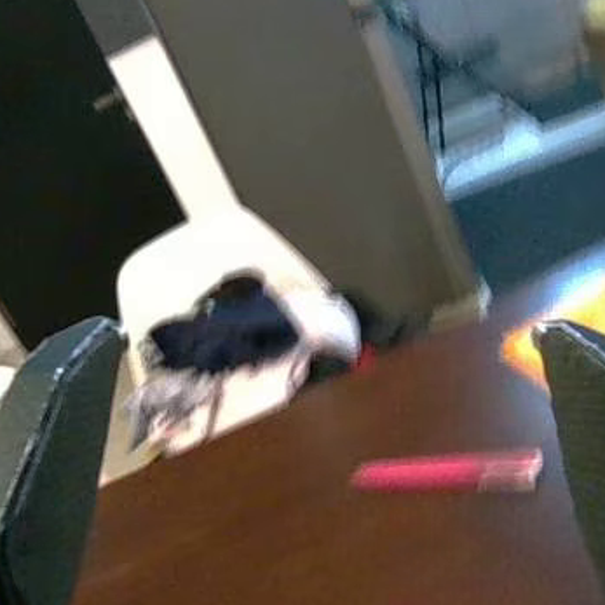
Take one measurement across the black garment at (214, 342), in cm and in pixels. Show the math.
Actual span: about 17.6 cm
Endpoints: (176, 369), (274, 302)
Apparent span = sqrt((274 - 176)^2 + (369 - 302)^2) = 119 px
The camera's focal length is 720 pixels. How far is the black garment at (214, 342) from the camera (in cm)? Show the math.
Depth = focal length * actual span / apparent span = 720 * 17.6 / 119 = 106.5 cm
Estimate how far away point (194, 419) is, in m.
0.99
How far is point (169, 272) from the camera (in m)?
1.19
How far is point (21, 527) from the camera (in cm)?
7.3
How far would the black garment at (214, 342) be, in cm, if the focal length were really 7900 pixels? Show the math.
Depth = focal length * actual span / apparent span = 7900 * 17.6 / 119 = 1168.4 cm
